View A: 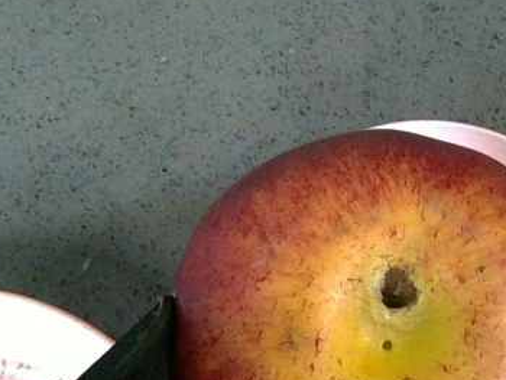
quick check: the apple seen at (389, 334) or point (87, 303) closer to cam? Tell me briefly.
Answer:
The apple seen at (389, 334) sits closer.
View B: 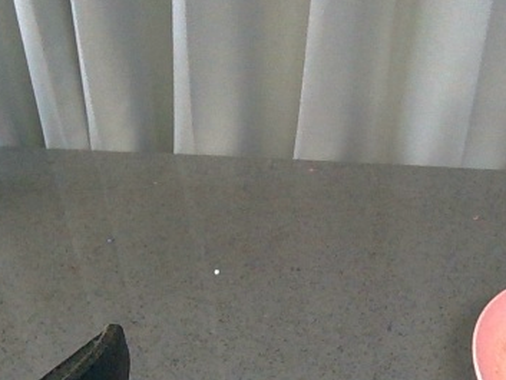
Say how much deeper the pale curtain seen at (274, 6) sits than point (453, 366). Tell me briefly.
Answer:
About 246 millimeters.
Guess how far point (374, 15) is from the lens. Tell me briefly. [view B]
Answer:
I'd say 630 millimeters.
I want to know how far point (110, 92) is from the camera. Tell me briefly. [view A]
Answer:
Close to 281 millimeters.
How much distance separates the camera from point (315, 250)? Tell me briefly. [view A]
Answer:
83 millimeters from the camera.
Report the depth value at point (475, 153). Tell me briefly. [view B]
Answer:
Roughly 687 millimeters.
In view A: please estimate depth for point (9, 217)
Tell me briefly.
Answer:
Its depth is about 255 millimeters.
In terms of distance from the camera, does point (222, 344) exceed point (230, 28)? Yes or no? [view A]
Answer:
No
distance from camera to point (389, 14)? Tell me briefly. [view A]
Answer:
Somewhere near 278 millimeters.
